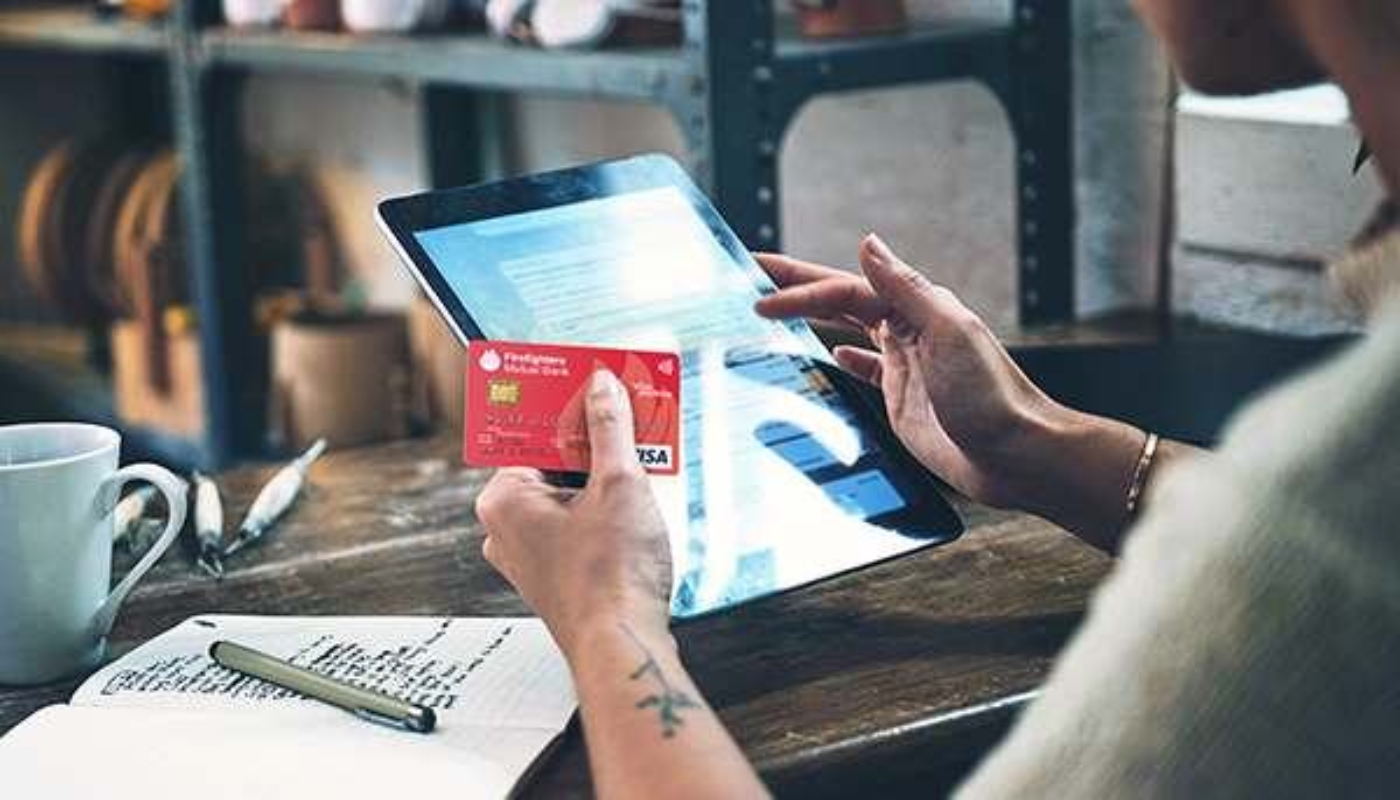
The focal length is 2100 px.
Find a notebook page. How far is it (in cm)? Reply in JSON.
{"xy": [353, 654], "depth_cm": 89.1}
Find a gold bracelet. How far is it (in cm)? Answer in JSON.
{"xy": [1139, 476], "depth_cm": 93.1}
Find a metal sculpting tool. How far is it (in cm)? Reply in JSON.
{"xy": [274, 497], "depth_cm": 108.0}
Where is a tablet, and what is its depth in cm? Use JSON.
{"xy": [736, 369], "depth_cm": 95.8}
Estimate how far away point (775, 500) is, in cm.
92.8
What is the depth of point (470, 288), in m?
0.918
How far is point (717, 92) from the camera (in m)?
1.304
